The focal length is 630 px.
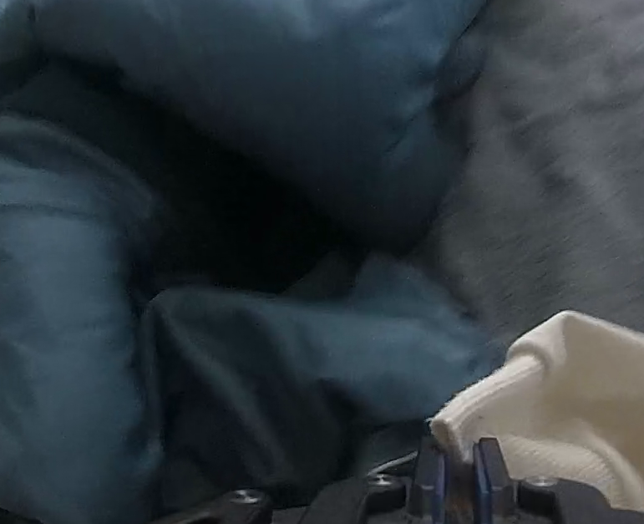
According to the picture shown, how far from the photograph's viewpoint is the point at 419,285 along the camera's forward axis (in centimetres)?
41.5

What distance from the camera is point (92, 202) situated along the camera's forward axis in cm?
32.8

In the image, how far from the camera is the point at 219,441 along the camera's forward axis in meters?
0.312

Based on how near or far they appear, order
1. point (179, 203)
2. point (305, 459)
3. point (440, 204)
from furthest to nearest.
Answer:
point (440, 204) → point (179, 203) → point (305, 459)

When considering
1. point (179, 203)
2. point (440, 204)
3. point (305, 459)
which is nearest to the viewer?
point (305, 459)

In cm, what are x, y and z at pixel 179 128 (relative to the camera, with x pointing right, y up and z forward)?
(-8.8, 8.0, 36.6)

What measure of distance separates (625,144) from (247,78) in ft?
0.837

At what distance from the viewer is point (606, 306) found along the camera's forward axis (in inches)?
12.80

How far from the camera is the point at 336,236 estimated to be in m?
0.426

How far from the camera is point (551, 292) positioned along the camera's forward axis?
355 millimetres

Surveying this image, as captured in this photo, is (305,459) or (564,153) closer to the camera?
(305,459)

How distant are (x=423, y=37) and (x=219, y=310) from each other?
214 mm

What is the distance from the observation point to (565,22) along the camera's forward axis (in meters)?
0.524

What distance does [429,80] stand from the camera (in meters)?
0.389

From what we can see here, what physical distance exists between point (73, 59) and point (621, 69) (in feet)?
1.308

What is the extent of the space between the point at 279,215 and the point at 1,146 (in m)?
0.185

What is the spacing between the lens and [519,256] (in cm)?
38.7

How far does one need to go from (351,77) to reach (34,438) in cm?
25.4

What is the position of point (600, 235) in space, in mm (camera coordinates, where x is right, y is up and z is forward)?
(170, 18, 357)

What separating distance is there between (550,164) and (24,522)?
1.302 ft

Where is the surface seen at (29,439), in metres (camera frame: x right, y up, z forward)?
(-0.137, -0.075, 0.255)

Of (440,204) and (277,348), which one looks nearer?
(277,348)

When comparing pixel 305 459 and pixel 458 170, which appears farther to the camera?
pixel 458 170
